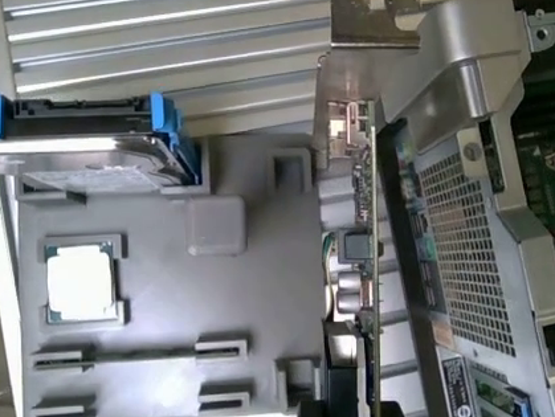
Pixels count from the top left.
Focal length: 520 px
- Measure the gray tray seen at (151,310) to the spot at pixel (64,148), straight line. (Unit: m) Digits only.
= 0.167
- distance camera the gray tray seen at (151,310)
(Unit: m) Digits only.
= 0.382
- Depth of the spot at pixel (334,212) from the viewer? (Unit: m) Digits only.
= 0.403
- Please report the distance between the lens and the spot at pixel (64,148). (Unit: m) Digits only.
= 0.250
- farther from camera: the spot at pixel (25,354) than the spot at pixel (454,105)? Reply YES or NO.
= YES
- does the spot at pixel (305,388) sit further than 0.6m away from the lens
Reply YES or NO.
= NO
